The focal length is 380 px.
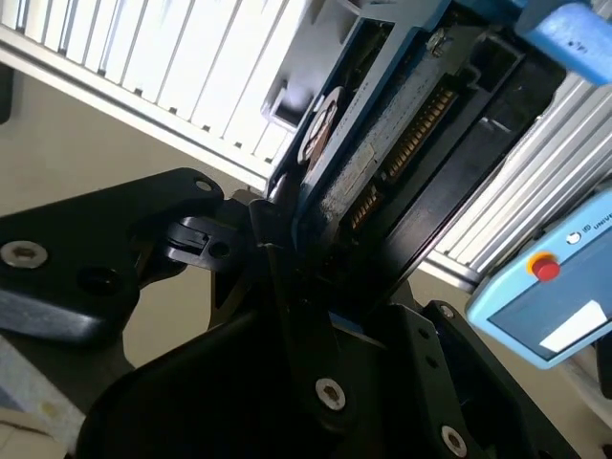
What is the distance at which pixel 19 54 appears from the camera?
1.303ft

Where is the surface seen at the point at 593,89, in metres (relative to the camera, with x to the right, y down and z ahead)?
(0.320, -0.160, 0.418)

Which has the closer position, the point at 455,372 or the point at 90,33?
the point at 455,372

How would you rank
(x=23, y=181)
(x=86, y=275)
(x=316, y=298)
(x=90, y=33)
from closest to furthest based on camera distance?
(x=86, y=275) → (x=316, y=298) → (x=90, y=33) → (x=23, y=181)

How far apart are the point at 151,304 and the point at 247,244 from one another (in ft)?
5.261

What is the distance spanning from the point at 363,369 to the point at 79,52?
1.487 feet

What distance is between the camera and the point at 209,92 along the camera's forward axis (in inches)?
16.30

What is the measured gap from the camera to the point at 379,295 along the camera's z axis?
0.339 feet

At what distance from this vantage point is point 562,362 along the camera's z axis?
1.051m

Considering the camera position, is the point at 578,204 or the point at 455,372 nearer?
the point at 455,372

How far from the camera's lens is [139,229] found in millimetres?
81

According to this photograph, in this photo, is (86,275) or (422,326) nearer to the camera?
(86,275)

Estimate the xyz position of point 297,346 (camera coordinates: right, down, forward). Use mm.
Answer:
(-2, 21, 70)

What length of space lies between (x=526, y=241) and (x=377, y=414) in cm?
53.6

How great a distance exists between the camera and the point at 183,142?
441 millimetres

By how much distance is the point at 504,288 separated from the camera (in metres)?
0.508

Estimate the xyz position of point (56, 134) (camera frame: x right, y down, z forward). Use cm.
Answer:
(-82.4, -32.5, 123.3)

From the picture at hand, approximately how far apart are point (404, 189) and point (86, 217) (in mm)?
71

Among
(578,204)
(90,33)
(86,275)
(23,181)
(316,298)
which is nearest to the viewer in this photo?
(86,275)

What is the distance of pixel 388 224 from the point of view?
0.315ft

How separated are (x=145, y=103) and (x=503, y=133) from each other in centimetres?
42.2

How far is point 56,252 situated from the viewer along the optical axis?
65mm

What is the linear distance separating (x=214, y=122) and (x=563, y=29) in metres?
0.404
